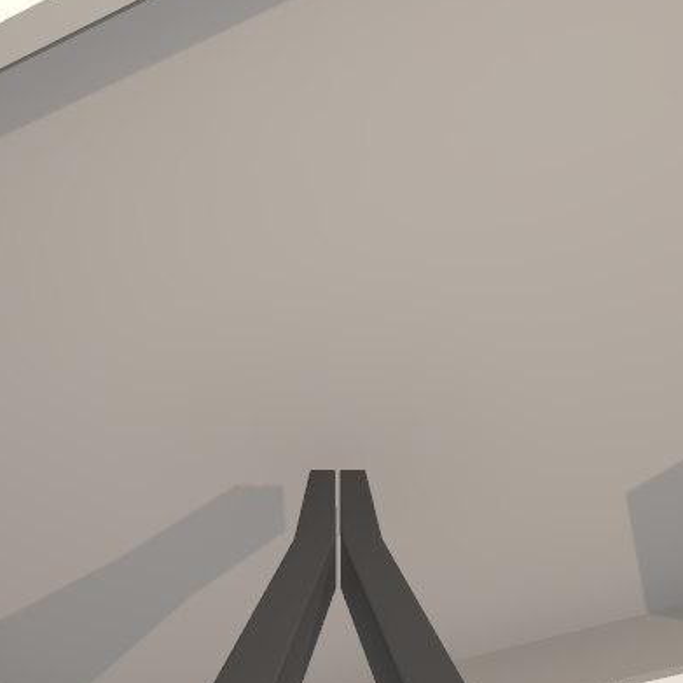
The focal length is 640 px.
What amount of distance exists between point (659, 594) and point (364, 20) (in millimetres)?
141

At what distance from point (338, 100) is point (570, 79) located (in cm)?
3.2

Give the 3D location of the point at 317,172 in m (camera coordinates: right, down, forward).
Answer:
(-0.004, -0.025, 0.095)

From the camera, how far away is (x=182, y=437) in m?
0.12

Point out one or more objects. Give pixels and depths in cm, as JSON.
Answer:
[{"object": "tray", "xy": [346, 276], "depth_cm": 10.4}]

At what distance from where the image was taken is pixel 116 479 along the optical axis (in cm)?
12.5

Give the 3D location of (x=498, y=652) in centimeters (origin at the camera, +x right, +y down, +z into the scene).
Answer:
(4.0, 8.0, 15.8)

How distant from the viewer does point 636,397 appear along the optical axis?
0.12 meters

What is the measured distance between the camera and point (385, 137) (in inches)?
3.66

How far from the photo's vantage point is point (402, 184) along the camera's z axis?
0.316ft

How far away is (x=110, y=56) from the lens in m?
0.09

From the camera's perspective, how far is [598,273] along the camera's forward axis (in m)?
0.10

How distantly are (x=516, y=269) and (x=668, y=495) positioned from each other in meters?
0.07

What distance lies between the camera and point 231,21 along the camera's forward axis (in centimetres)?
8.5
